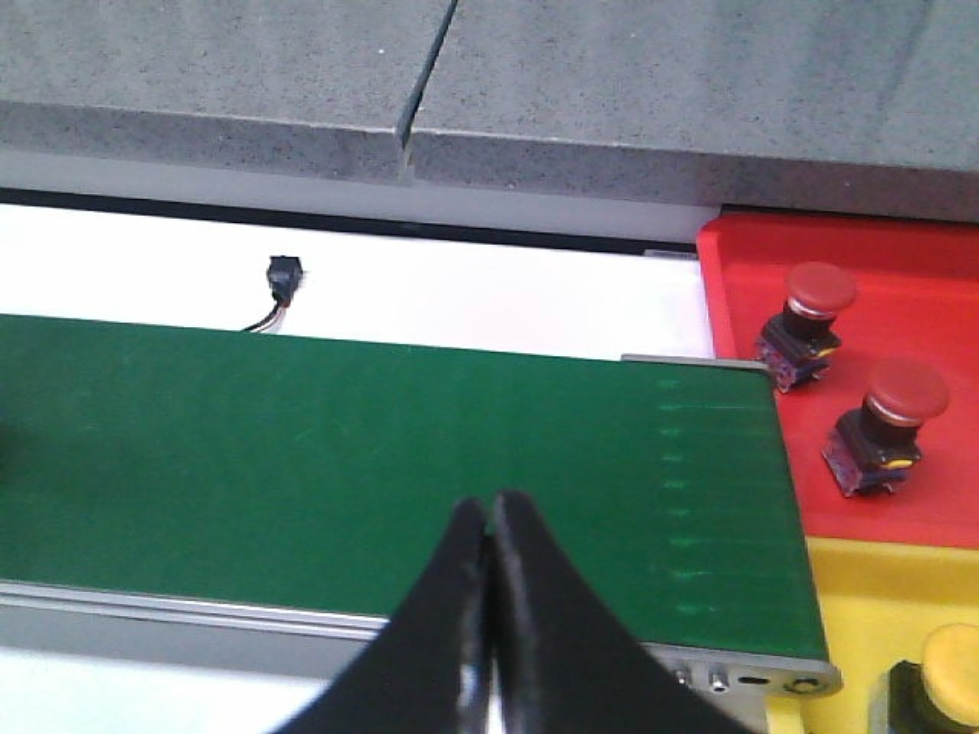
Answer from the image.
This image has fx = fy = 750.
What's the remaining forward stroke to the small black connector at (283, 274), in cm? 40.6cm or so.
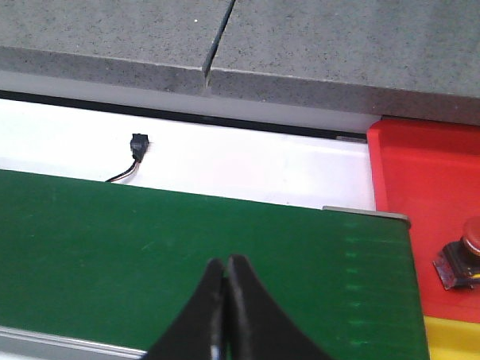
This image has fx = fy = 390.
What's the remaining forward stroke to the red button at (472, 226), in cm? 21.2cm or so.
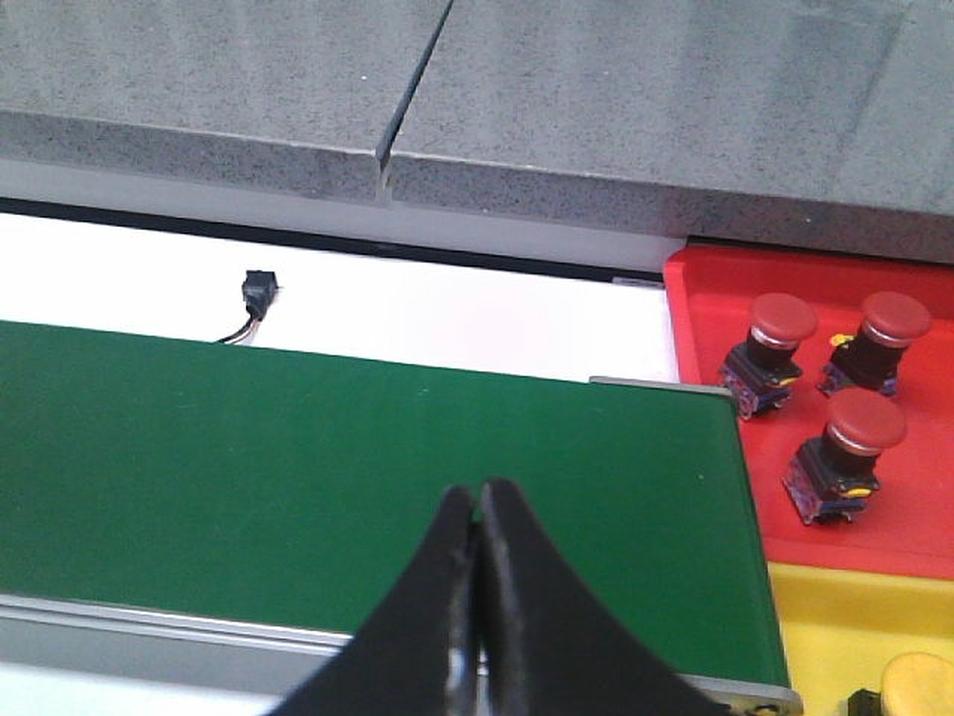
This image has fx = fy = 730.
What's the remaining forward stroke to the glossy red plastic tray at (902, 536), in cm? 24.9cm or so.
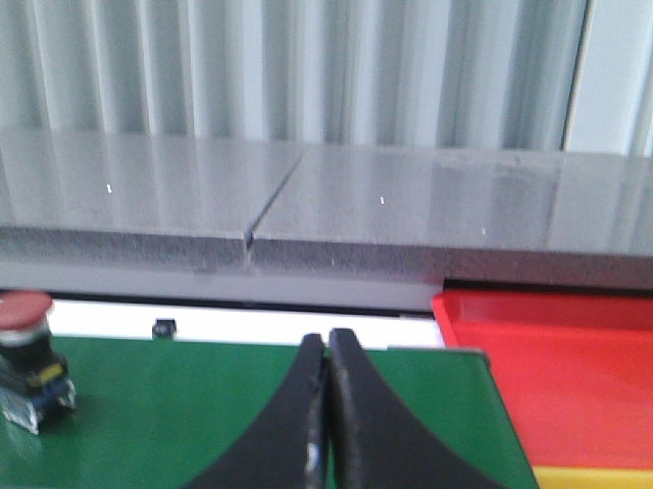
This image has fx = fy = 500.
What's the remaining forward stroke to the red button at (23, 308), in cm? 16.2cm or so.
